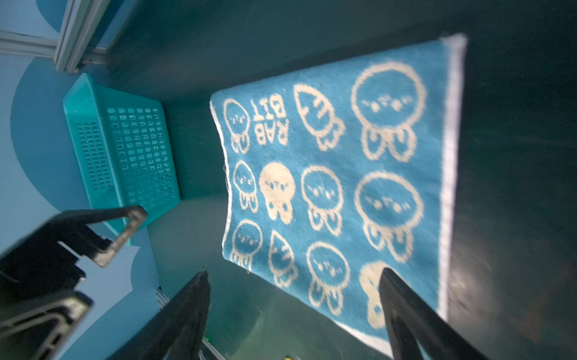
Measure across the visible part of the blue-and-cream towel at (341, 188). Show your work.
Actual span ≈ 24.6 cm
Edges: (227, 180), (453, 196)
Span in the image = √((453 − 227)² + (196 − 180)²) = 227 px
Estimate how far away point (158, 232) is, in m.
0.574
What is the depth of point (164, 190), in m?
0.384
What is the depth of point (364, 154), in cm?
16.6
